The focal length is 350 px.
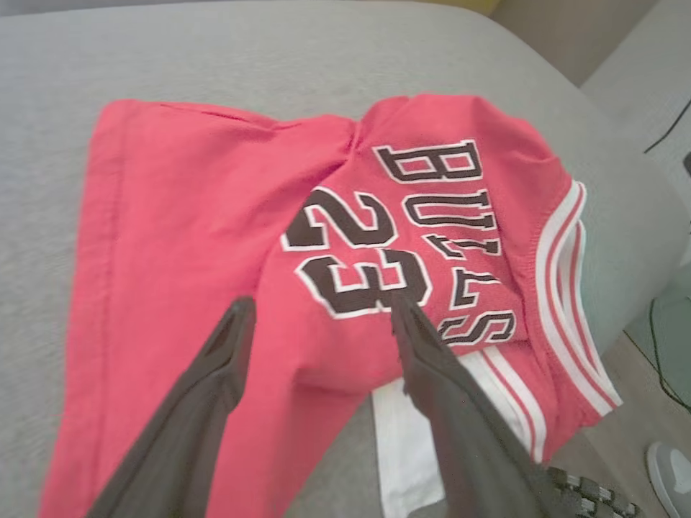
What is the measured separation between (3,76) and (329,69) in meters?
0.251

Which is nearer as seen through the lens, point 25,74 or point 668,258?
point 25,74

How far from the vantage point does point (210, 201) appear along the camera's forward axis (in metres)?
0.210

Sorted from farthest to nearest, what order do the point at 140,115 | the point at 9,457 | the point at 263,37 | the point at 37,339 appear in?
1. the point at 263,37
2. the point at 140,115
3. the point at 37,339
4. the point at 9,457

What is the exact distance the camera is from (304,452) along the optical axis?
16.9 centimetres

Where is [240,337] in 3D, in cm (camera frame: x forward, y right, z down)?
(8.5, -2.6, 1.9)

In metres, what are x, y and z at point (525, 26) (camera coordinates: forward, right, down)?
(0.774, 0.381, -0.495)

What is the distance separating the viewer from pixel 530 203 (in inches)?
9.21

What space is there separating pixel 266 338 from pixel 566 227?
199 millimetres

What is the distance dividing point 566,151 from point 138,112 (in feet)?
1.397

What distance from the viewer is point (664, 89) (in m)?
0.856

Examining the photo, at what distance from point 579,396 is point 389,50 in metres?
0.371

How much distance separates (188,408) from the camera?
0.216ft

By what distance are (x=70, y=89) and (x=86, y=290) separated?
6.33 inches

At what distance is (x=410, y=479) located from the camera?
7.62 inches

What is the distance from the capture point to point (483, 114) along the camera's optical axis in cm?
22.2

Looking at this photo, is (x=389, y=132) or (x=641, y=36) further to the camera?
(x=641, y=36)

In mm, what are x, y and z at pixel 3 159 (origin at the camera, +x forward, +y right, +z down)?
(188, -200, -59)

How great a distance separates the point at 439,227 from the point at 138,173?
18.7 cm

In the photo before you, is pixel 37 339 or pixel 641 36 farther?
pixel 641 36

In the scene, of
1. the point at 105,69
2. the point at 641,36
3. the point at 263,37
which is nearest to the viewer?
the point at 105,69

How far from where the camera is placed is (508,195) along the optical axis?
0.769 feet

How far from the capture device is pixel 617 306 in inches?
12.77
